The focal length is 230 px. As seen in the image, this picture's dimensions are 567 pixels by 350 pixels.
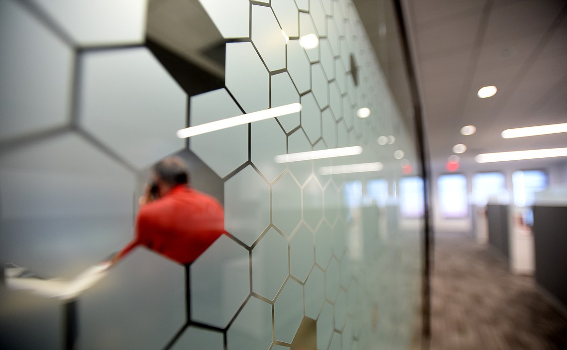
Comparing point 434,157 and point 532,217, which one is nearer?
point 532,217

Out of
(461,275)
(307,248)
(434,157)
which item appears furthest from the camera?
(434,157)

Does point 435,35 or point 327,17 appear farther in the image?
point 435,35

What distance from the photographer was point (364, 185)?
0.62m

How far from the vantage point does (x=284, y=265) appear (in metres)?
0.25

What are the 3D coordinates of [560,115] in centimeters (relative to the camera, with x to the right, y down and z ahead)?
(95, -20, 77)

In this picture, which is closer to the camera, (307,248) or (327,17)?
(307,248)

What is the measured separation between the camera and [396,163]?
4.03ft

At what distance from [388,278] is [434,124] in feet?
8.84

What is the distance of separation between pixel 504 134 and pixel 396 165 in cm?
99

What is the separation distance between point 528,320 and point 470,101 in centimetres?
174

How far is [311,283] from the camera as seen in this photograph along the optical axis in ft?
1.01

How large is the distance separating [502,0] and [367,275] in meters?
1.53

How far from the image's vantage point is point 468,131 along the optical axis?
96.4 inches

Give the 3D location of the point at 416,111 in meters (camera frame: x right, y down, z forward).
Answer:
(1.14, -0.54, 1.94)

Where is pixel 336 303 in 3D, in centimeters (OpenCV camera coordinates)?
(9, 22, 38)

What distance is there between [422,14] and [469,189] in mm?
7140

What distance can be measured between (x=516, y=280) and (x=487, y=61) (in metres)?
2.40

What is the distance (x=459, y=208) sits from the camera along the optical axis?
6.95 m

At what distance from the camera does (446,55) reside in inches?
63.7

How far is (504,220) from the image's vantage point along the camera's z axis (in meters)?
3.26

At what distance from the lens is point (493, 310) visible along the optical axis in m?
1.82

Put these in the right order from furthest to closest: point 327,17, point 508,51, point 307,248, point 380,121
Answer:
point 508,51 > point 380,121 > point 327,17 > point 307,248
